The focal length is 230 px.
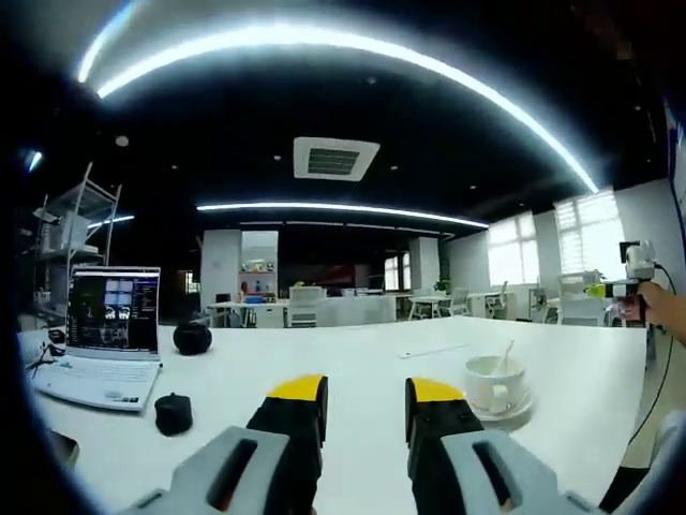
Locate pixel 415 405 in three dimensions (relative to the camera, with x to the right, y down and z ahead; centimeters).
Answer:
(2.3, 5.4, 8.2)

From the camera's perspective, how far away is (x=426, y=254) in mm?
5786

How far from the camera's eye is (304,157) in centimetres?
231.1

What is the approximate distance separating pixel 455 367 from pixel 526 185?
4111mm

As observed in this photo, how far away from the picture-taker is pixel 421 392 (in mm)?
92

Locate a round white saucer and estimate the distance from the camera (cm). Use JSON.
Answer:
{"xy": [504, 408], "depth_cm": 22.1}

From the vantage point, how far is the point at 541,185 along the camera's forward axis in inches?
112.40

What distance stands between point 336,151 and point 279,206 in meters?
2.000

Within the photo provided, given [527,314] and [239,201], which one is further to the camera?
[527,314]

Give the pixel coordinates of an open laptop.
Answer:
(107, 341)

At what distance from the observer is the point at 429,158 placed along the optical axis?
262.0 centimetres

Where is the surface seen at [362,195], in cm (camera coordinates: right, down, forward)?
(2.8, -138.2, 377.5)

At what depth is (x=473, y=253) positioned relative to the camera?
18.772 feet

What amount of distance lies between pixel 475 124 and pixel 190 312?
20.480ft

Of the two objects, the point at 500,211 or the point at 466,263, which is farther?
the point at 466,263

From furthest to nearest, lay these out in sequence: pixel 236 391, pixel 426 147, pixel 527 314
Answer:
pixel 527 314, pixel 426 147, pixel 236 391

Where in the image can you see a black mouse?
[173,412]

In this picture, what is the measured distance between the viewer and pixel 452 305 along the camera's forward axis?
12.563 ft

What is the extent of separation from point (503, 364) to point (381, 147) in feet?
8.877

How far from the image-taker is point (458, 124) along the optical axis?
1.897 m
